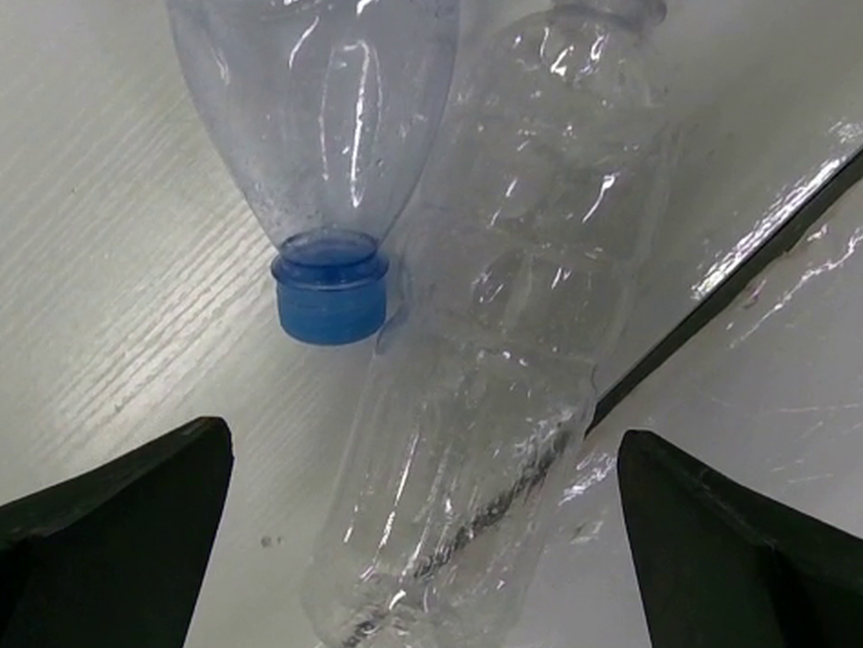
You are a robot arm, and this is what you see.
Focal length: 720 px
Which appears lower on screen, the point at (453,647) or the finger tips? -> The point at (453,647).
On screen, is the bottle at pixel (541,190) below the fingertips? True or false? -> False.
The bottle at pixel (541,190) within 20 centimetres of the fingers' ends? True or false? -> True.
